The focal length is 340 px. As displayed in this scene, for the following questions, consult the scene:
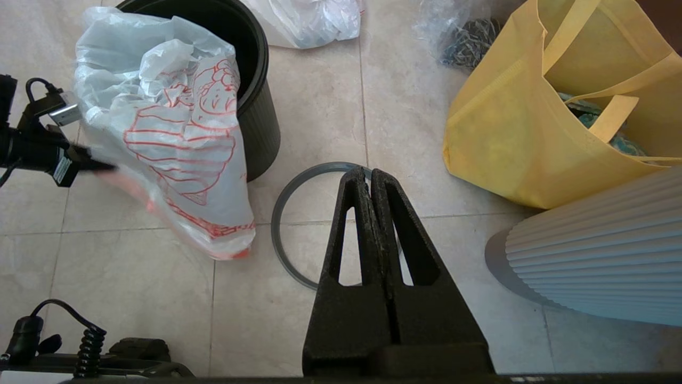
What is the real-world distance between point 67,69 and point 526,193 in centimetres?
98.7

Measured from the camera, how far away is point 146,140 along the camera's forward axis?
42.8 centimetres

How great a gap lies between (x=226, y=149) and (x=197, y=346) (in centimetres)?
39.1

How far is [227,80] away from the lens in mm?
463

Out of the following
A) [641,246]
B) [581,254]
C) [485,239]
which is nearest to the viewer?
[641,246]

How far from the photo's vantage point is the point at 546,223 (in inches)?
19.08

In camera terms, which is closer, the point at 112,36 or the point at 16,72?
the point at 112,36

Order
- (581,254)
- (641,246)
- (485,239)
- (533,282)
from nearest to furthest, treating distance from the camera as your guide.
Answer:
(641,246), (581,254), (533,282), (485,239)

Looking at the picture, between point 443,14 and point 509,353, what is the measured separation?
27.13 inches

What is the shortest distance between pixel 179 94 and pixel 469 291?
0.602 m

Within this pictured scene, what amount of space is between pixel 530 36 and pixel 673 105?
20.5 cm

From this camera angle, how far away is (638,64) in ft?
1.305

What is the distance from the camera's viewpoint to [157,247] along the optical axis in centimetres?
66.0

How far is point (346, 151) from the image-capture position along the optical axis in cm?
70.9

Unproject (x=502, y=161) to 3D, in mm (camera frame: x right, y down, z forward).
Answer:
(271, -57, 571)

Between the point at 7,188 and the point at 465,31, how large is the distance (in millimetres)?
996

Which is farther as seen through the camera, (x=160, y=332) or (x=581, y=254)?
(x=160, y=332)

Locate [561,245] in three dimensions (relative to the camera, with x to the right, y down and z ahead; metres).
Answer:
(0.289, 0.066, 0.440)

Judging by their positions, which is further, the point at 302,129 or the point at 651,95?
the point at 302,129

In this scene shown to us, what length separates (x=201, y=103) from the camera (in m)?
0.447

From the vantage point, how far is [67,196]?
68.2 cm

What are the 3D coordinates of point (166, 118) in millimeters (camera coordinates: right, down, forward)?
(-231, -101, 444)

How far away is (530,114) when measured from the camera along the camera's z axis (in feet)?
1.575
